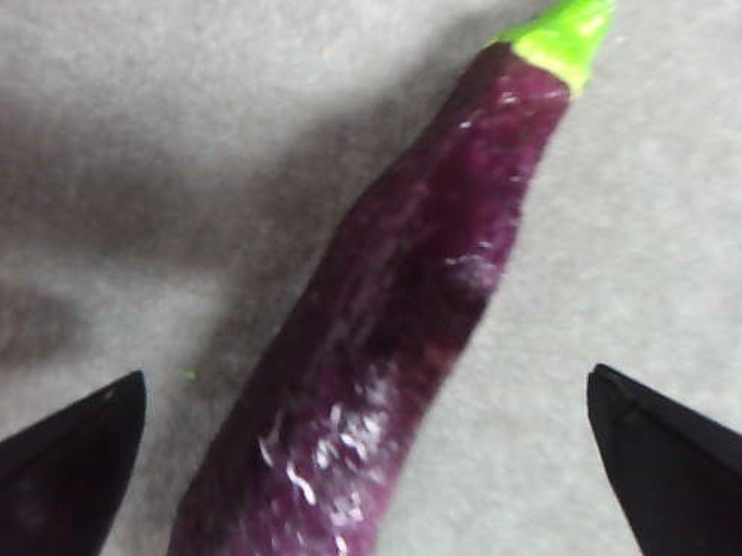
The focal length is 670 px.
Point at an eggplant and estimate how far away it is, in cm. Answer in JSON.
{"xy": [280, 512], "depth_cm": 12.8}
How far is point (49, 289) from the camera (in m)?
0.15
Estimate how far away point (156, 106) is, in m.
0.15
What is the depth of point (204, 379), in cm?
16.4
